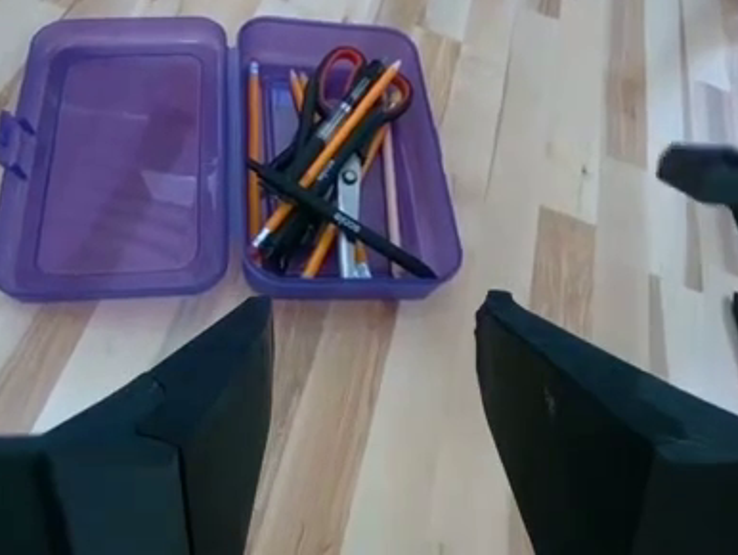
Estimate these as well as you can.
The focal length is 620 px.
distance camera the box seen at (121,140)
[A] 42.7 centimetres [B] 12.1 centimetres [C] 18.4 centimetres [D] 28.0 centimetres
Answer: A
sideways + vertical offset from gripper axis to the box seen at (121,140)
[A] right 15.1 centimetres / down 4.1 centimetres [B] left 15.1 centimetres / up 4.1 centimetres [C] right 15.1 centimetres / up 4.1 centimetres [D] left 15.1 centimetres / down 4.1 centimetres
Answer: D
